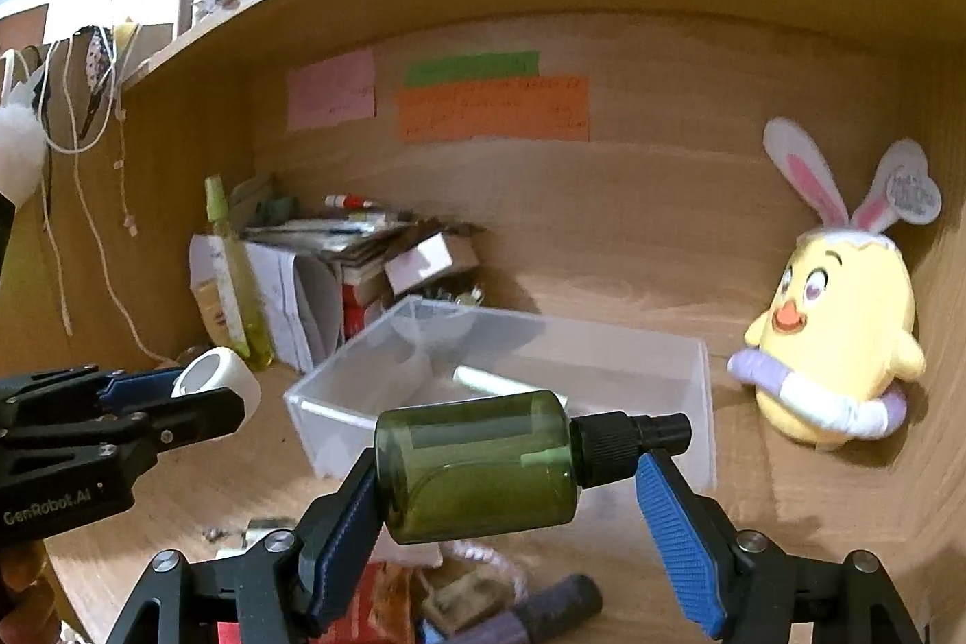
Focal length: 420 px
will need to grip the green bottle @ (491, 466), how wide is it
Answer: 37 mm
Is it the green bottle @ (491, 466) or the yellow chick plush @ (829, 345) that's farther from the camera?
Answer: the yellow chick plush
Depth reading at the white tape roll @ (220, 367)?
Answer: 148 mm
